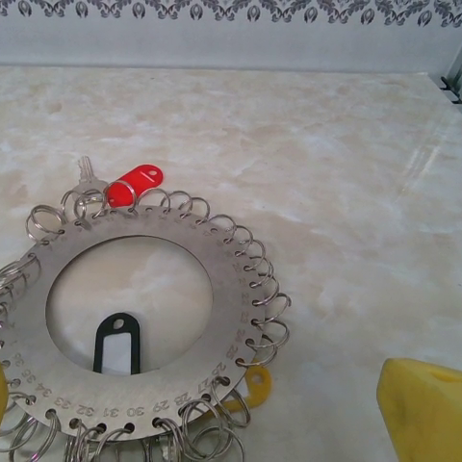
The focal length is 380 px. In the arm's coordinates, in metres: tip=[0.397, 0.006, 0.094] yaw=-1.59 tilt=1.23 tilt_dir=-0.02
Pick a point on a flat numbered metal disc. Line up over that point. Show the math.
Flat numbered metal disc: pixel (216, 290)
Spot straight below the gripper: below the image
Gap right in the image ≈ 0.013 m
Gap up in the image ≈ 0.083 m
Image right, in the arm's axes = (cos(yaw), sin(yaw)) = (cos(-1.59), sin(-1.59)) = (-0.019, -1.000)
Image up, in the arm's axes = (-sin(yaw), cos(yaw)) = (1.000, -0.019)
Move = gap right * image right + gap up * image up = 0.013 * (-0.019, -1.000) + 0.083 * (1.000, -0.019) = (0.083, -0.015) m
Goal = tip + move = (0.397, 0.006) + (0.083, -0.015) = (0.480, -0.009) m
Length of the move = sqrt(0.083^2 + (-0.015)^2) = 0.084 m
Lined up already (within 0.02 m)? 0.084 >= 0.02, so no
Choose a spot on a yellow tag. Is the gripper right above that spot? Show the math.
Yellow tag: pixel (258, 386)
Spot straight below the gripper: below the image
Gap right in the image ≈ 0.030 m
Gap up in the image ≈ 0.032 m
Image right, in the arm's axes = (cos(yaw), sin(yaw)) = (cos(-1.59), sin(-1.59)) = (-0.019, -1.000)
Image up, in the arm's axes = (-sin(yaw), cos(yaw)) = (1.000, -0.019)
Move = gap right * image right + gap up * image up = 0.030 * (-0.019, -1.000) + 0.032 * (1.000, -0.019) = (0.031, -0.031) m
Goal = tip + move = (0.397, 0.006) + (0.031, -0.031) = (0.428, -0.025) m
Length of the move = sqrt(0.031^2 + (-0.031)^2) = 0.044 m
Lined up (within 0.02 m)? 0.044 >= 0.02, so no
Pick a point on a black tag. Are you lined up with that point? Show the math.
Black tag: pixel (115, 341)
Spot straight below the gripper: below the image
Gap right in the image ≈ -0.037 m
Gap up in the image ≈ 0.054 m
Image right, in the arm's axes = (cos(yaw), sin(yaw)) = (cos(-1.59), sin(-1.59)) = (-0.019, -1.000)
Image up, in the arm's axes = (-sin(yaw), cos(yaw)) = (1.000, -0.019)
Move = gap right * image right + gap up * image up = -0.037 * (-0.019, -1.000) + 0.054 * (1.000, -0.019) = (0.055, 0.036) m
Goal = tip + move = (0.397, 0.006) + (0.055, 0.036) = (0.452, 0.042) m
Length of the move = sqrt(0.055^2 + 0.036^2) = 0.066 m
Lined up (within 0.02 m)? 0.066 >= 0.02, so no
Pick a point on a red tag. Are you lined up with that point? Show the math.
Red tag: pixel (135, 184)
Spot straight below the gripper: below the image
Gap right in the image ≈ -0.038 m
Gap up in the image ≈ 0.170 m
Image right, in the arm's axes = (cos(yaw), sin(yaw)) = (cos(-1.59), sin(-1.59)) = (-0.019, -1.000)
Image up, in the arm's axes = (-sin(yaw), cos(yaw)) = (1.000, -0.019)
Move = gap right * image right + gap up * image up = -0.038 * (-0.019, -1.000) + 0.170 * (1.000, -0.019) = (0.171, 0.035) m
Goal = tip + move = (0.397, 0.006) + (0.171, 0.035) = (0.568, 0.041) m
Length of the move = sqrt(0.171^2 + 0.035^2) = 0.175 m
Lined up (within 0.02 m)? 0.175 >= 0.02, so no
